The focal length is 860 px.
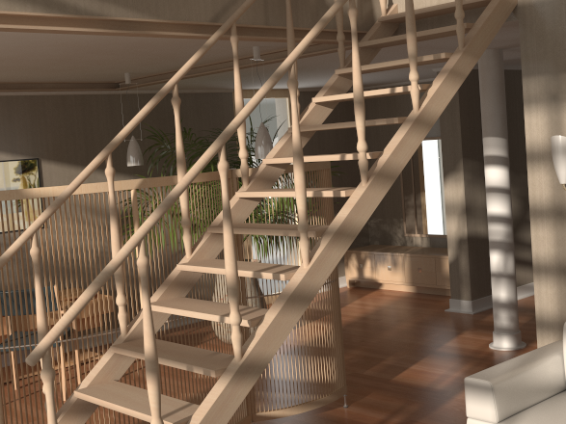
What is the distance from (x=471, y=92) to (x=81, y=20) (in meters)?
4.82

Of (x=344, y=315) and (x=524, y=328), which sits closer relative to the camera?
(x=524, y=328)

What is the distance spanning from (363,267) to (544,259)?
5.08 metres

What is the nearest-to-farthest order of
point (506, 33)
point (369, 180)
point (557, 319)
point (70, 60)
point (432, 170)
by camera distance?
point (369, 180), point (557, 319), point (506, 33), point (70, 60), point (432, 170)

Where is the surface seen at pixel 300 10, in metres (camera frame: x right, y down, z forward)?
(0.11, -1.24, 5.25)

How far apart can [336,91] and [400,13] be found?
66 cm

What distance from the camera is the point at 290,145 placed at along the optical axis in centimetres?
502

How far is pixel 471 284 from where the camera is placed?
8251mm

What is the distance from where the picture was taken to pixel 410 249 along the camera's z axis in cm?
985

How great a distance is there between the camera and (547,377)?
4297 millimetres

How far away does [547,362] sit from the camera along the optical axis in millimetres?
4321

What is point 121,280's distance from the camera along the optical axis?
4.31 meters

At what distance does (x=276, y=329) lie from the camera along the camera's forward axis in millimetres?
3742

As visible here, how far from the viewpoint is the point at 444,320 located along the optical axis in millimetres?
8040

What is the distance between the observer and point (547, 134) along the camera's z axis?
4.88m

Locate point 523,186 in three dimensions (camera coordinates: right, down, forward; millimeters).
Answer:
(2515, -267, 8816)

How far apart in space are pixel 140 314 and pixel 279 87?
535cm

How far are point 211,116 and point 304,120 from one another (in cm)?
412

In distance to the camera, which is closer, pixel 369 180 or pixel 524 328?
pixel 369 180

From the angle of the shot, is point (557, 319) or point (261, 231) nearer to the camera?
point (261, 231)

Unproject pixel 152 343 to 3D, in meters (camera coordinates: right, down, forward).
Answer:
(-0.50, 0.51, 3.35)

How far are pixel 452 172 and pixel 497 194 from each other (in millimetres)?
1561

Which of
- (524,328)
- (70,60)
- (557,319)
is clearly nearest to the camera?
(557,319)
